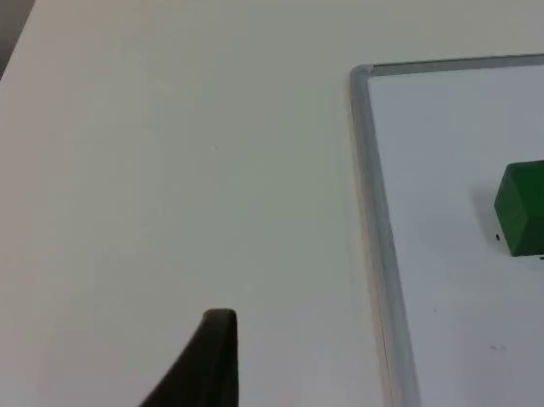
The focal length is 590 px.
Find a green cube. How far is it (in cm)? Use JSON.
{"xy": [527, 207], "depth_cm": 39.7}
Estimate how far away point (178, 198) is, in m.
0.50
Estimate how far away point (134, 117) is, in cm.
56.9
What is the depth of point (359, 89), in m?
0.57
